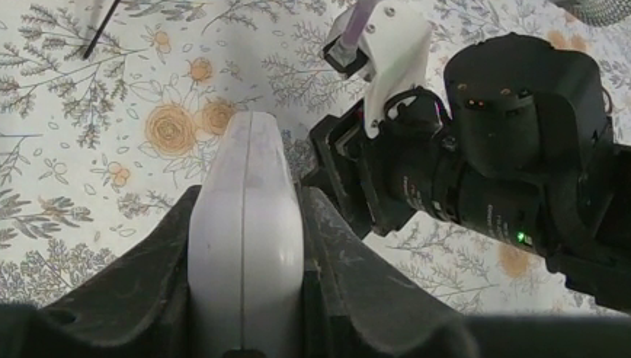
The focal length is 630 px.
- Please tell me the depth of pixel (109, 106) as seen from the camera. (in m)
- 0.430 m
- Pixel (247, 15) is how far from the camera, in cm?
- 50.7 cm
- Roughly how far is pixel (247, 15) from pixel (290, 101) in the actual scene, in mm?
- 79 mm
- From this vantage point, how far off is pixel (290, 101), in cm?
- 51.8 cm
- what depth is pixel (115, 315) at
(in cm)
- 7.3 cm
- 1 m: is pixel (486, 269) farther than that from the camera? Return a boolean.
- false
